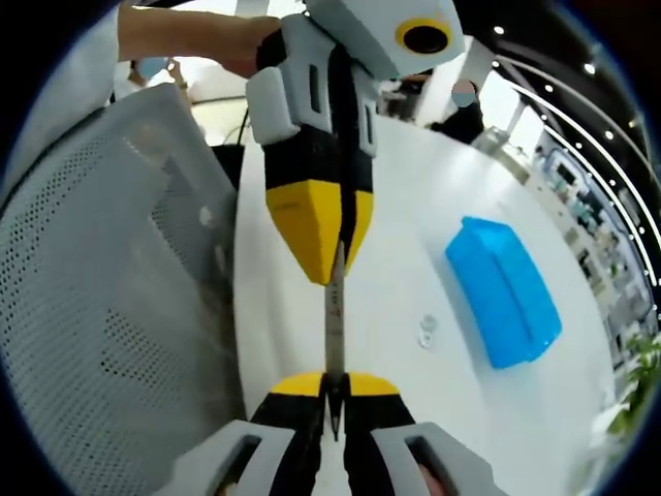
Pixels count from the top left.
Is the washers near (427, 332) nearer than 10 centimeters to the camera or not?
no
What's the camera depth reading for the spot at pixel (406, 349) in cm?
16.6 centimeters
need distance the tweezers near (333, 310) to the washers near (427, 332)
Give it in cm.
11.9 centimeters
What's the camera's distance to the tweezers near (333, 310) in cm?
10.7 centimeters
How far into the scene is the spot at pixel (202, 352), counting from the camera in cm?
13.1 centimeters
